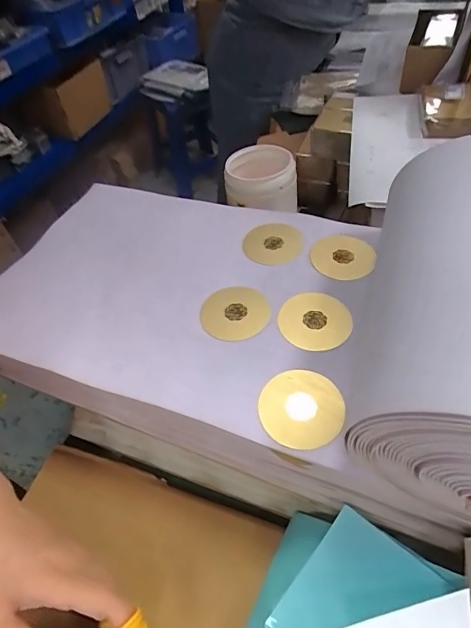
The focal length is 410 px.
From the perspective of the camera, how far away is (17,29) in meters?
1.334

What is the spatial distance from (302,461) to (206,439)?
7.6 cm

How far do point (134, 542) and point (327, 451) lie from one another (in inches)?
7.30

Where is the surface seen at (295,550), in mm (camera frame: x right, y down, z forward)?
(46, 178, 309)

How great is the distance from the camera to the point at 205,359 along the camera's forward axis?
0.342 metres

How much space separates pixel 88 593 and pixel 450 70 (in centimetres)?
69.8

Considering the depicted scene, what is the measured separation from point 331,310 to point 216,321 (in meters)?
0.097

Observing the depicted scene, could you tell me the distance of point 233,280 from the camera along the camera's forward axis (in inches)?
15.08

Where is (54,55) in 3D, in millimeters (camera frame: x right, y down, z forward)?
(-616, -880, 1400)

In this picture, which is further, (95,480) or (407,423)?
(95,480)

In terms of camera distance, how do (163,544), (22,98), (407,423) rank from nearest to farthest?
(407,423), (163,544), (22,98)

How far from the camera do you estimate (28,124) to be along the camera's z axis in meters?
1.500

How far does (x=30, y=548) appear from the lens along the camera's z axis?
0.273 meters

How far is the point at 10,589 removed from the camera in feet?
0.851

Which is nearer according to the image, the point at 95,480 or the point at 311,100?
the point at 95,480

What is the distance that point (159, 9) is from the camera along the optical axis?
190.0 centimetres

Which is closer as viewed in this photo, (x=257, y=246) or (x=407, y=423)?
(x=407, y=423)

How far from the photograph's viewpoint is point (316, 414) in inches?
11.43

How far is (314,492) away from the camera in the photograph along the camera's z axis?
11.76 inches

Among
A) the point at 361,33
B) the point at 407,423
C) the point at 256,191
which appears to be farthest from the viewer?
the point at 361,33

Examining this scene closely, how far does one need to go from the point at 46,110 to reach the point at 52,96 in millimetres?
56

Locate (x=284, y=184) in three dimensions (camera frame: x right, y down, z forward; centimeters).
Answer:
(6.4, -16.9, 53.5)

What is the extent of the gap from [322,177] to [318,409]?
0.422 m
